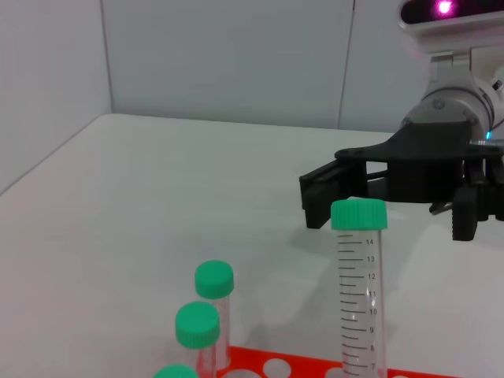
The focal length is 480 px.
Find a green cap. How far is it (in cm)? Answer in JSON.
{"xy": [214, 279], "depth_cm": 24.7}
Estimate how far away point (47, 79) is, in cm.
58.2
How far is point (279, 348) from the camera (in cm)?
36.3
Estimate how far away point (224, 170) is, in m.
0.62
